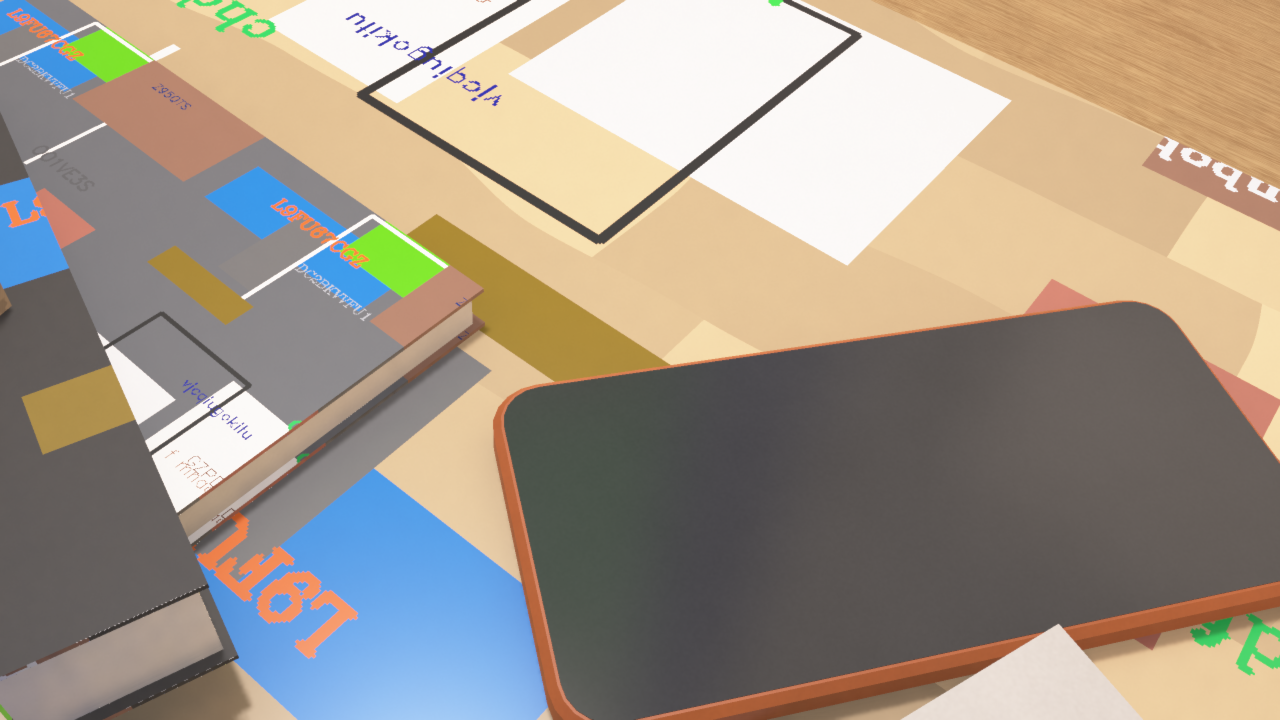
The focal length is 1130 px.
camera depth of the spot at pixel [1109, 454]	21.4 cm
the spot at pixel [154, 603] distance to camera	15.1 cm
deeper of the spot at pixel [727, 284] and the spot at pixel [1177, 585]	the spot at pixel [727, 284]
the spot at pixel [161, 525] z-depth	15.9 cm
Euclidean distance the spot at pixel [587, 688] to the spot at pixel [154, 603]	6.4 cm
